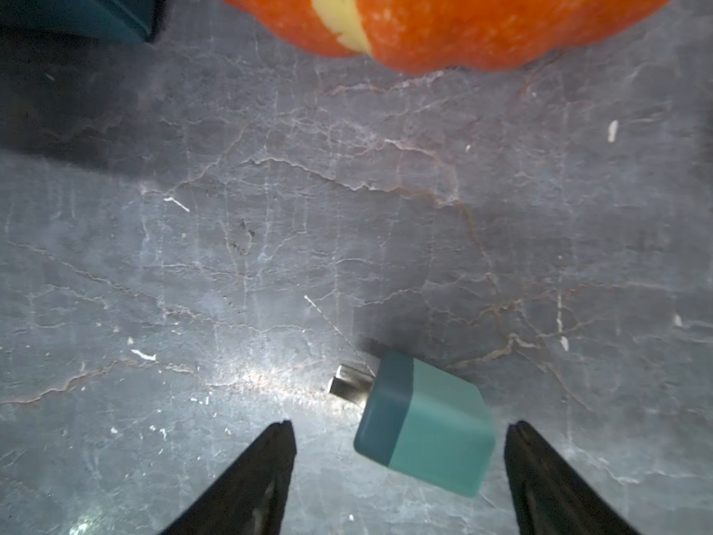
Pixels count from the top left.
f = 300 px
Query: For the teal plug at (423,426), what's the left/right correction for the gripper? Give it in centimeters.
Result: Right 0.7 cm
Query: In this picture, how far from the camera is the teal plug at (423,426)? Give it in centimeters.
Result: 10.0 cm
